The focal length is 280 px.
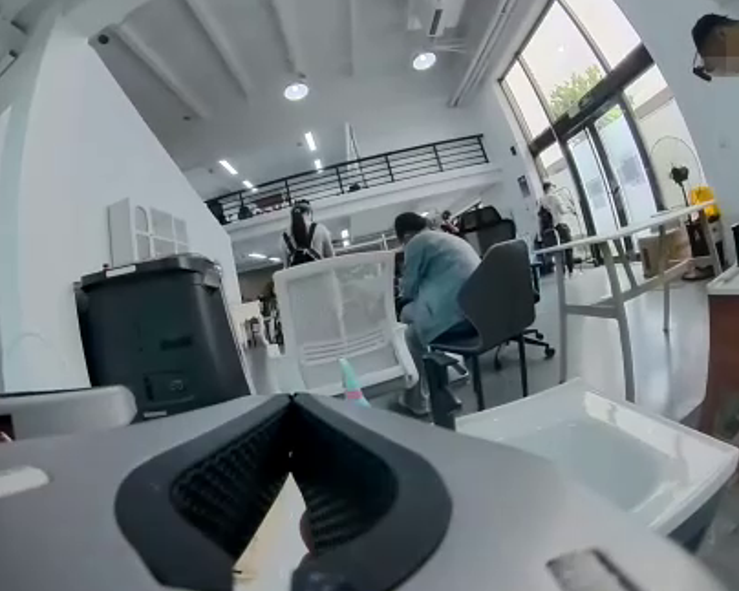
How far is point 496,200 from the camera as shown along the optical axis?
20.164 feet

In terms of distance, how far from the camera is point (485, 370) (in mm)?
1966

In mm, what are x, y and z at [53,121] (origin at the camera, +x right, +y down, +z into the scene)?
(-1183, -661, 476)

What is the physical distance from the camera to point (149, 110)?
3768 millimetres

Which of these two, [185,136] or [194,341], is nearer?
[194,341]

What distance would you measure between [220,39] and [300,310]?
19.128ft

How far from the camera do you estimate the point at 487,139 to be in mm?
5708

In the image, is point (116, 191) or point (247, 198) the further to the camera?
point (247, 198)

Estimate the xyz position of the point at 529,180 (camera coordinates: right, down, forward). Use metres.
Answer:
(3.242, -2.122, 5.032)

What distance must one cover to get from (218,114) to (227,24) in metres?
2.029

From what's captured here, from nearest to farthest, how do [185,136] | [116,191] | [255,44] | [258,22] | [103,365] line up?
[103,365] → [116,191] → [258,22] → [255,44] → [185,136]

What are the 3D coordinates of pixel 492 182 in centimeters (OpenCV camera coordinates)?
(281.6, -238.9, 579.2)

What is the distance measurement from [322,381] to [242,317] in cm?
311.4

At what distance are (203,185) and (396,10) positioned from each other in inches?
228.22

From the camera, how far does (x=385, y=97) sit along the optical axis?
5466mm

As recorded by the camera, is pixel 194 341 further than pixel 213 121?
No

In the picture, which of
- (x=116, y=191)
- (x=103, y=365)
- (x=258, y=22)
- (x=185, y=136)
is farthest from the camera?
(x=185, y=136)

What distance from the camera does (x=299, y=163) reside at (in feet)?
19.624

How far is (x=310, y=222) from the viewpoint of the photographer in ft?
6.779

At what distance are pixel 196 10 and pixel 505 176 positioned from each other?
686.5 centimetres

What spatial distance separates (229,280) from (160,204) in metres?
1.849

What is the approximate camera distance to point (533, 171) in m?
4.993

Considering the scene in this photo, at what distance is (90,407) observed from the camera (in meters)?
0.081
